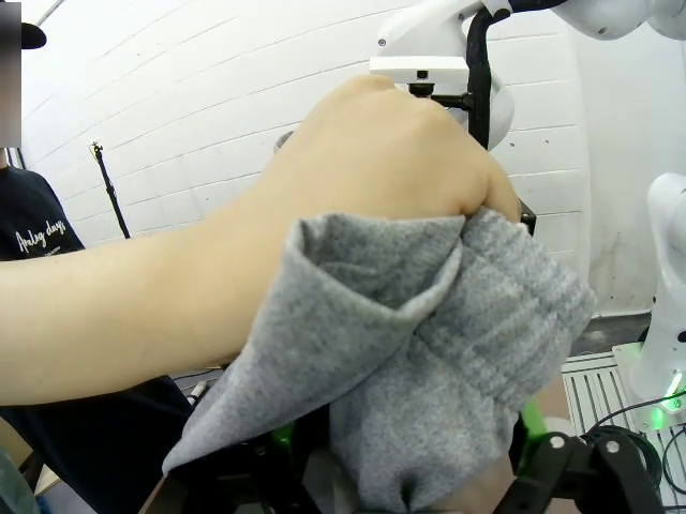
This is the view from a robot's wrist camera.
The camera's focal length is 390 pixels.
distance from camera to point x=528, y=81 (m)? A rough figure will do.

1.3 m

Estimate depth: point x=543, y=97. Give it in m. A rough figure will do.

1.3 m

Distance of point x=47, y=76 relative to point x=643, y=111 (m)? A rough figure will do.

3.2 m

How far off is point x=245, y=168 from point x=543, y=97 (m)? A rough figure will do.

1.3 m

